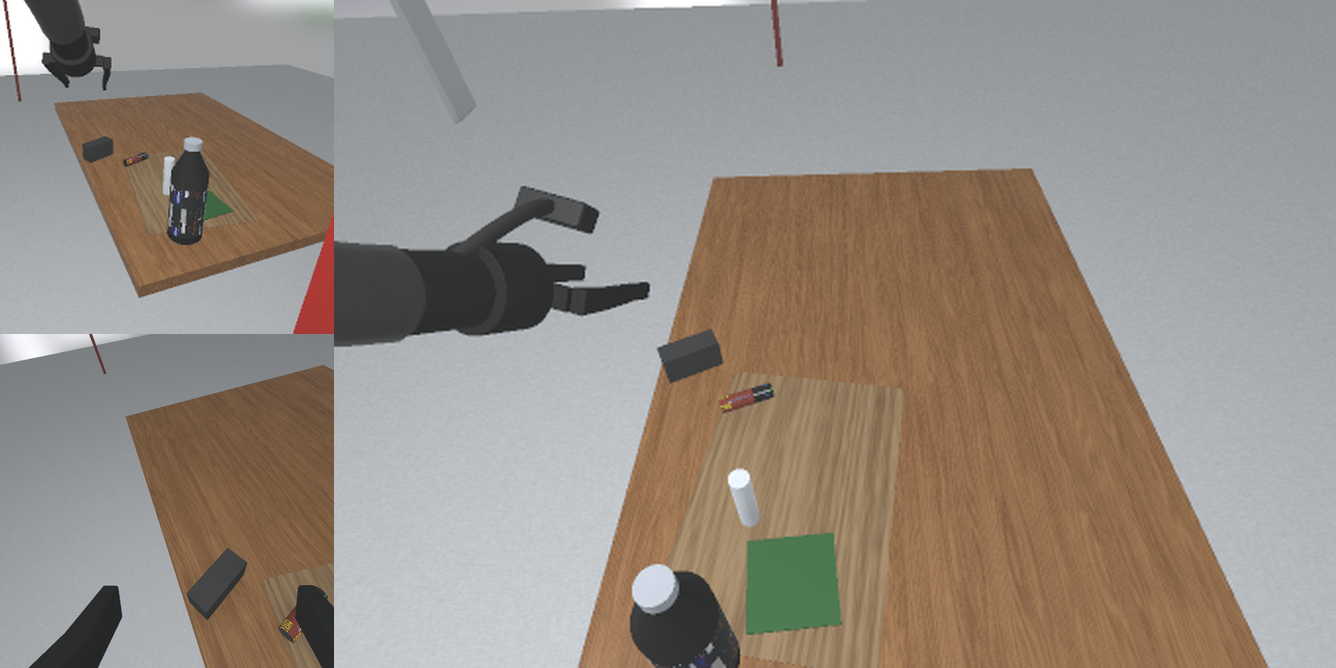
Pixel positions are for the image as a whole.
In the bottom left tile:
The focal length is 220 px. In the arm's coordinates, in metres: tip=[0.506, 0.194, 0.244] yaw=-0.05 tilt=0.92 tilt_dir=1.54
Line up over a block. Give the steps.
Block: pixel (216, 583)
Spot straight below the gripper: (212, 646)
Gap right in the picture ≈ 0.009 m
Gap up in the picture ≈ 0.060 m
Picture right, in the arm's axes = (cos(yaw), sin(yaw)) = (cos(-0.05), sin(-0.05)) = (0.999, -0.050)
Picture up, in the arm's axes = (-sin(yaw), cos(yaw)) = (0.050, 0.999)
Move = gap right × picture right + gap up × picture up = 0.009 × (0.999, -0.050) + 0.060 × (0.050, 0.999) = (0.012, 0.059) m
Target = tip + move = (0.506, 0.194) + (0.012, 0.059) = (0.518, 0.253) m
Distance to move = √(0.012² + 0.059²) = 0.060 m
Lined up already (within 0.02 m)? 0.060 ≥ 0.02, so no
